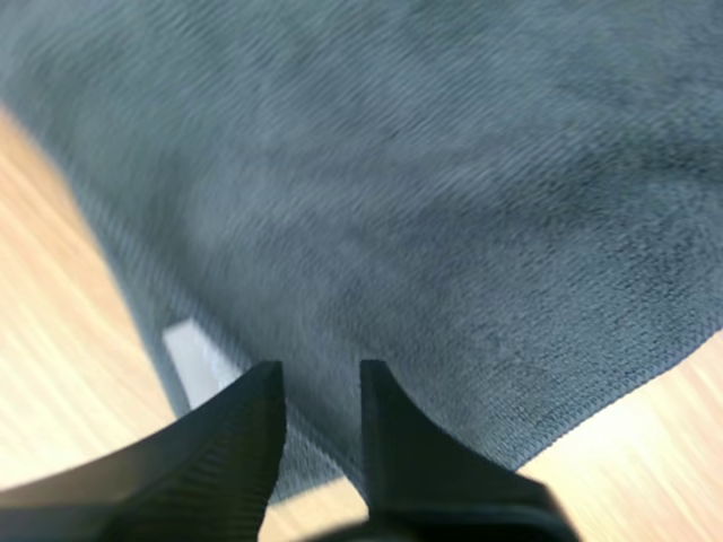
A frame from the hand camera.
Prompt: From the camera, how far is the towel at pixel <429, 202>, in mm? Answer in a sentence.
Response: The distance from the camera to the towel at pixel <429, 202> is 138 millimeters.

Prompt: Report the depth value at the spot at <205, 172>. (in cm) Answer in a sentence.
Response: Relative to the camera, the spot at <205, 172> sits at a depth of 13.8 centimeters.

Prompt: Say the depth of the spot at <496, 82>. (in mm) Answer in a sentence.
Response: The spot at <496, 82> appears at a camera distance of 139 millimeters.

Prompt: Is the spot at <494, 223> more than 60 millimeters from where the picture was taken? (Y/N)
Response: Y.

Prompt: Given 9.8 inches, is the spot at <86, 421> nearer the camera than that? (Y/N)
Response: Y.

